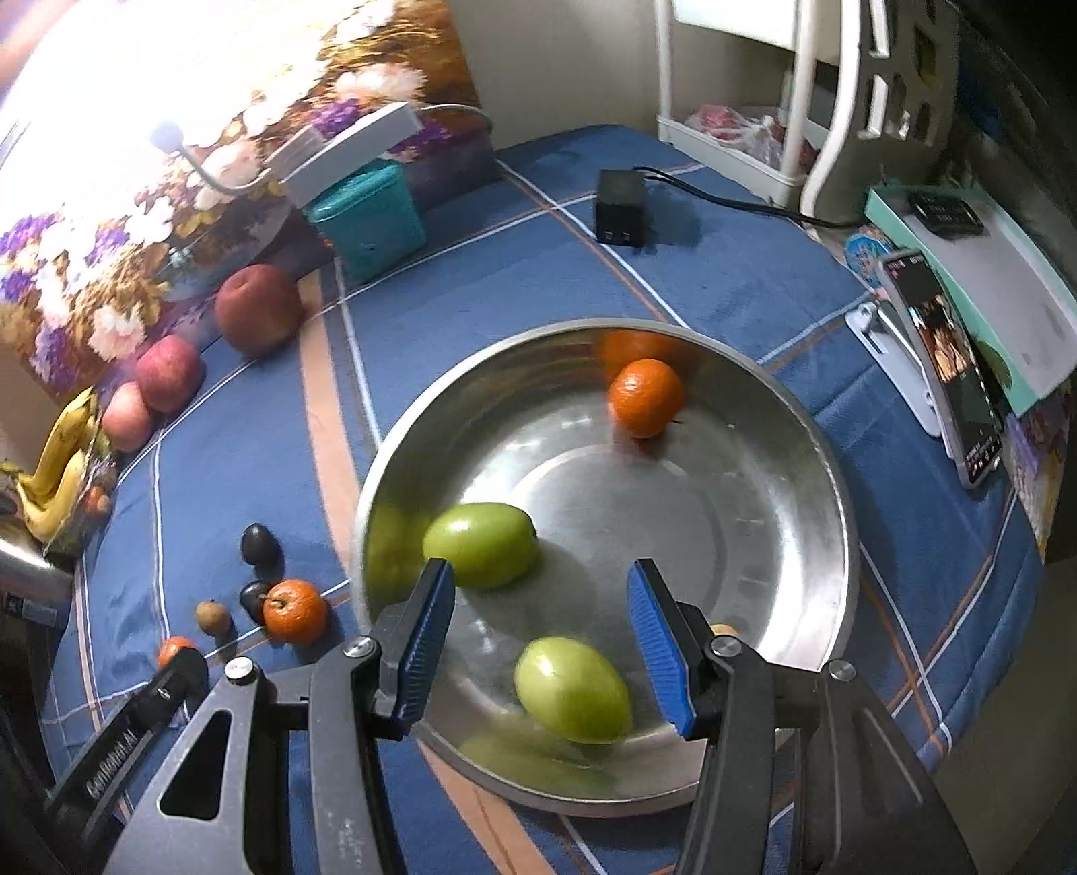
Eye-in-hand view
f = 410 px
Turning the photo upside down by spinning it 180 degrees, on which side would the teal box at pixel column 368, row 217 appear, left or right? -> Right
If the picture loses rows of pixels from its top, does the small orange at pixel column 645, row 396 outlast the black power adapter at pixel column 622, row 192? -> Yes
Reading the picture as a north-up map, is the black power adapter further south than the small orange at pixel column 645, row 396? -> No
